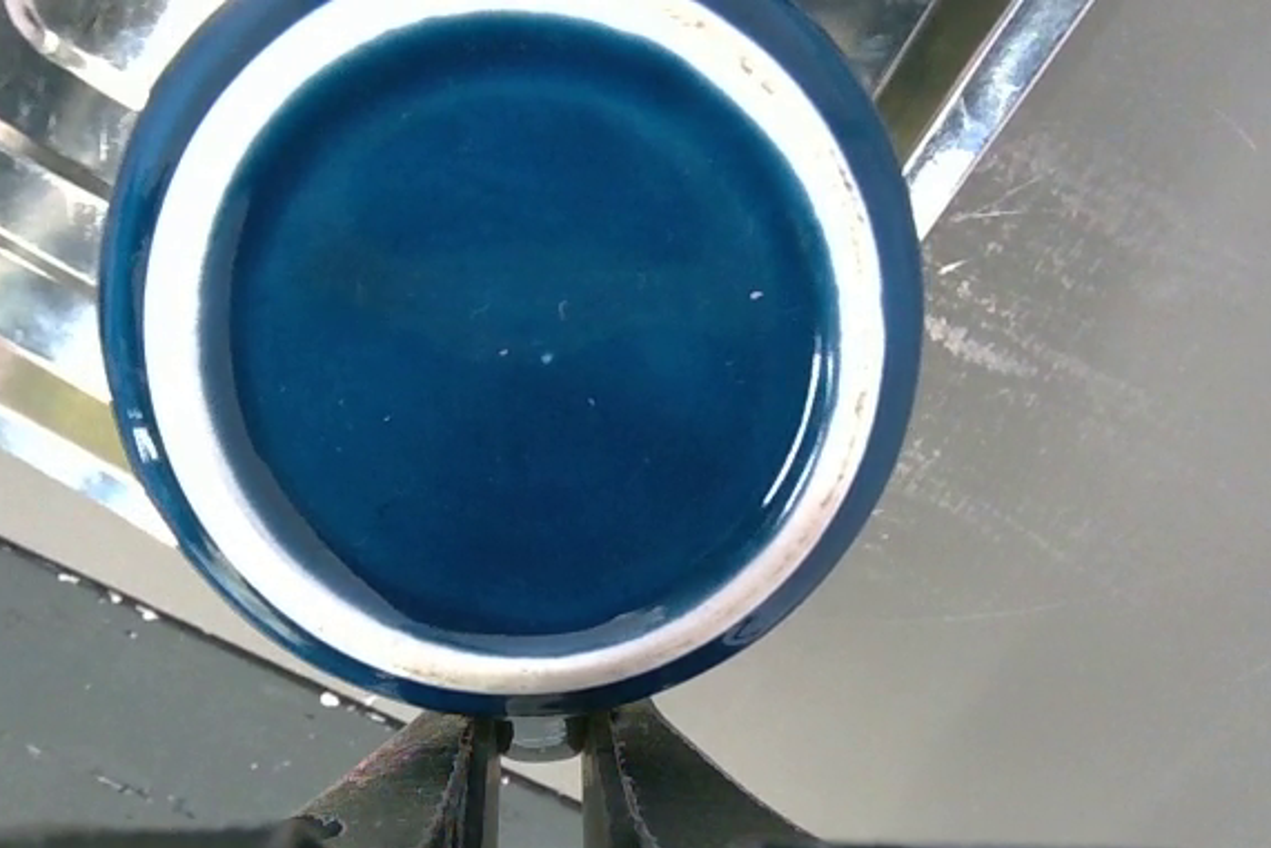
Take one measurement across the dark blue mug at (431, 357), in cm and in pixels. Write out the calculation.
Physical size ≈ 8.1 cm
Edge pixels: (107, 357), (918, 357)
Apparent size = 918 - 107 = 811 px
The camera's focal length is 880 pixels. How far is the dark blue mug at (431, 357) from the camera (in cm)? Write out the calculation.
Depth = focal length · physical size / apparent size = 880 · 8.1 / 811 = 8.8 cm
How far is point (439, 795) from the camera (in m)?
0.083
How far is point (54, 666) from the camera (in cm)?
24.5
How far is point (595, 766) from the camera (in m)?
0.097
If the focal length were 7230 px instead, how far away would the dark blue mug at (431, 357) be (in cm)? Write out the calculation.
Depth = focal length · physical size / apparent size = 7230 · 8.1 / 811 = 72.2 cm
